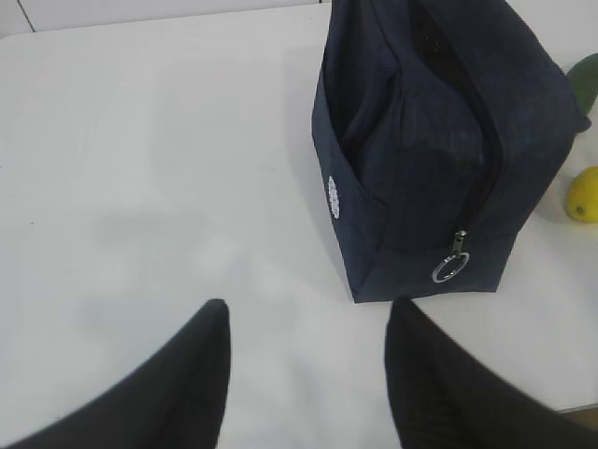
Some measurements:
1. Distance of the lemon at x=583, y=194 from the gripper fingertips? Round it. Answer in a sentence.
The lemon at x=583, y=194 is located 37 cm from the end effector's fingertips.
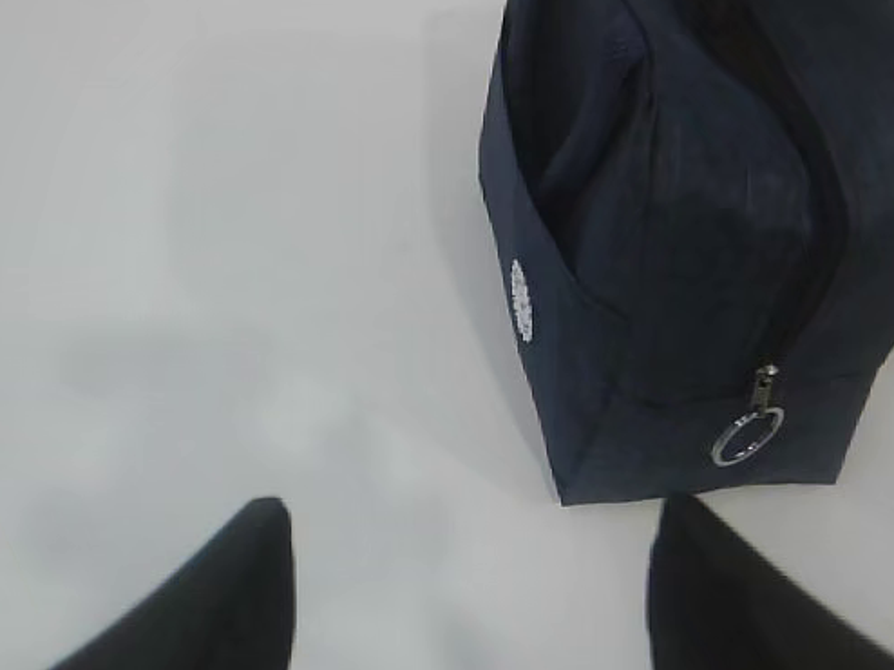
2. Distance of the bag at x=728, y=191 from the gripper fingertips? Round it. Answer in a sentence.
The bag at x=728, y=191 is located 16 cm from the end effector's fingertips.
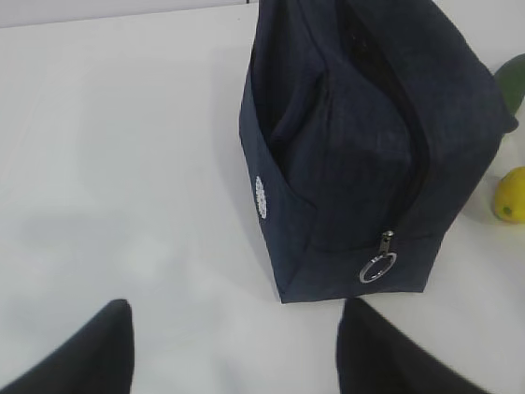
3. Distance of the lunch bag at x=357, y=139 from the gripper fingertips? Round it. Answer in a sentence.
The lunch bag at x=357, y=139 is located 16 cm from the end effector's fingertips.
